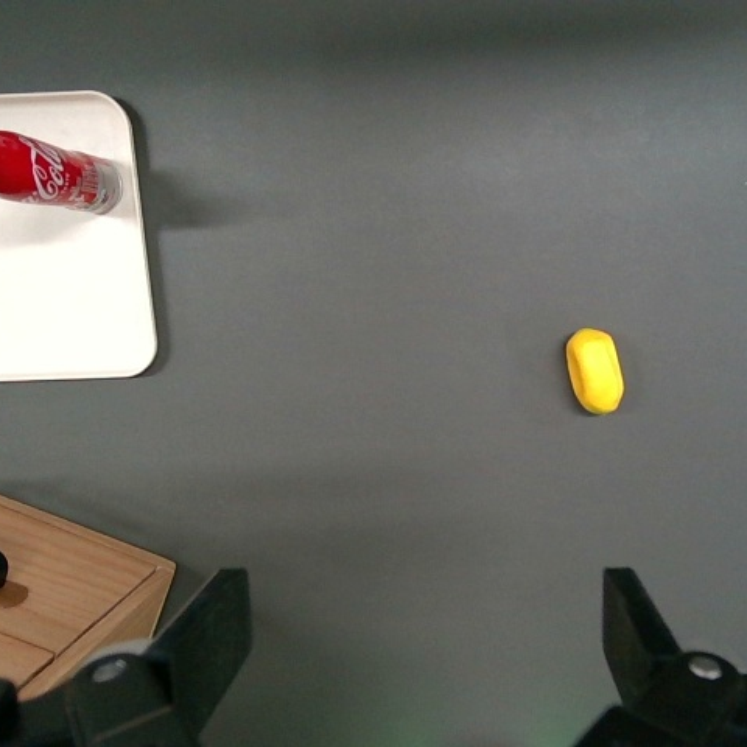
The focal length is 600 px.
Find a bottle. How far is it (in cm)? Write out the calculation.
Pixel: (30, 170)
Edge pixels: (26, 202), (42, 141)
Size in the image = √((42 − 26)² + (202 − 141)²) = 63 px
True size ≈ 5.1 cm
Depth = focal length × true size / size in the image = 600 × 5.1 / 63 = 48.6 cm
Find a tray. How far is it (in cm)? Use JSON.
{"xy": [45, 298], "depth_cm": 58.5}
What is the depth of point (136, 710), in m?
0.089
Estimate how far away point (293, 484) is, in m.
0.615
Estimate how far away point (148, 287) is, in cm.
58.2
